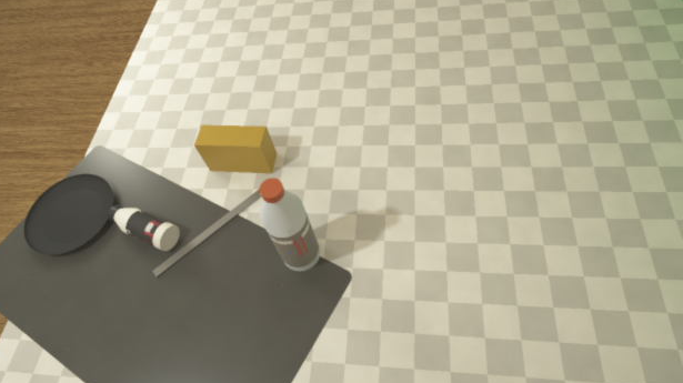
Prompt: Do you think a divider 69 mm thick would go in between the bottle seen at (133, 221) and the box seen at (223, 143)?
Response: Yes.

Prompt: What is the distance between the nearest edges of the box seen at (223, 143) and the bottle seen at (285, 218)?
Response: 139 mm.

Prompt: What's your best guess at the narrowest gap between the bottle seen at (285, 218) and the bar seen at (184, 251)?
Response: 103 mm.

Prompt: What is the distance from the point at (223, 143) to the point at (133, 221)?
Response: 195 mm.

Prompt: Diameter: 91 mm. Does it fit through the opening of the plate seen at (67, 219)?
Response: Yes.

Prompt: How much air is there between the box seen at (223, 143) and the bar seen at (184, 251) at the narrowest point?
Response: 15 mm.

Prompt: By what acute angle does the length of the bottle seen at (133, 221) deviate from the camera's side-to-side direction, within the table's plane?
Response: 26 degrees.

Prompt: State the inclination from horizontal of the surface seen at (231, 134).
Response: 0 degrees.

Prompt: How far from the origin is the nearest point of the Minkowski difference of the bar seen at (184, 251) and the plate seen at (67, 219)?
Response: 133 mm.

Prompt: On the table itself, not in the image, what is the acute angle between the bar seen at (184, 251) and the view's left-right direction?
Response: 41 degrees.

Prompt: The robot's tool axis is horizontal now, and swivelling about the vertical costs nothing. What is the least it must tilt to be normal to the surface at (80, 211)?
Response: 90 degrees.

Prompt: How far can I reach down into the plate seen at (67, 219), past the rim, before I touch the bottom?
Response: 13 mm.

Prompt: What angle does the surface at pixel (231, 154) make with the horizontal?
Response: 90 degrees.

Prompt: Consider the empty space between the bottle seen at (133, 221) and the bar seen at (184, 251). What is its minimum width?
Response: 12 mm.

